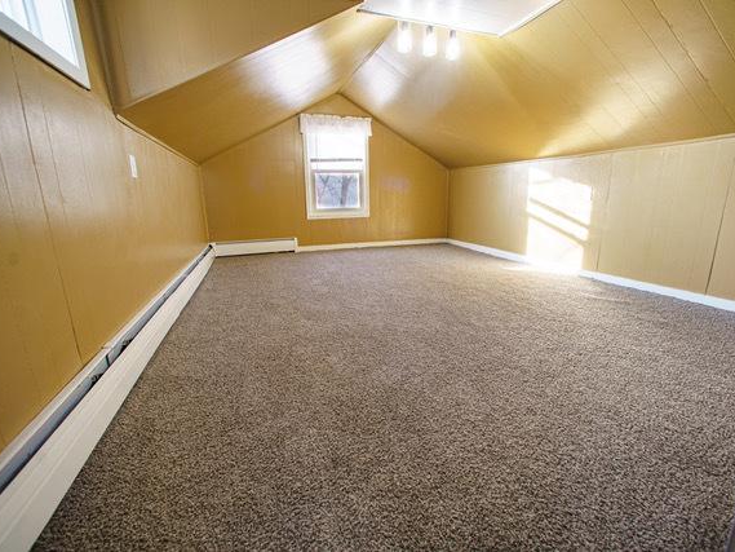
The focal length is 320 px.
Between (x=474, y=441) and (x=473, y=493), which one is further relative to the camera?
(x=474, y=441)

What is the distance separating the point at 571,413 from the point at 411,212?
4.60 meters

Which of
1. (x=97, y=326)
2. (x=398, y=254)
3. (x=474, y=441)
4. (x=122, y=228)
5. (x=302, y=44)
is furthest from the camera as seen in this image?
(x=398, y=254)

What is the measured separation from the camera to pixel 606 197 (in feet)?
10.2

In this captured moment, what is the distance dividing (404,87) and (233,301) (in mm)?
3043

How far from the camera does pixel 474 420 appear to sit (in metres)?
1.17

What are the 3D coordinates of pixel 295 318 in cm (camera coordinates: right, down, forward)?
(-50, 29, 224)

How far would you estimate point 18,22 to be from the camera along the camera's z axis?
3.62 feet

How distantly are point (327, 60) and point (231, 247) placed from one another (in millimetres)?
2852

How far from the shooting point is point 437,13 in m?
2.23

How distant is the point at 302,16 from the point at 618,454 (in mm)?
2438

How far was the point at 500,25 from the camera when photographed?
7.57 ft

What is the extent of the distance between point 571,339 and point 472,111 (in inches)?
110

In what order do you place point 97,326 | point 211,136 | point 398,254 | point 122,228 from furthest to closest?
point 398,254
point 211,136
point 122,228
point 97,326

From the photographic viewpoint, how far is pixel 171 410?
1272mm

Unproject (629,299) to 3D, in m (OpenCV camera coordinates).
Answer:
(2.12, 0.19, 2.59)

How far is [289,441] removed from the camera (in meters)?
1.09

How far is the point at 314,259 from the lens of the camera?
4.42 meters

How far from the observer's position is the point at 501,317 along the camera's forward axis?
2.21 metres

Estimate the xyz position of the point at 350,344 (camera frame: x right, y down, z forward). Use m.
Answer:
(-0.09, 0.38, 1.82)

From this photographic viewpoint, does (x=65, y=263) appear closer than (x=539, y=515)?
No

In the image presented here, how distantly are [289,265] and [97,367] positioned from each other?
9.18 feet

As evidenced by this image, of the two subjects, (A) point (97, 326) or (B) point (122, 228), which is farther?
(B) point (122, 228)
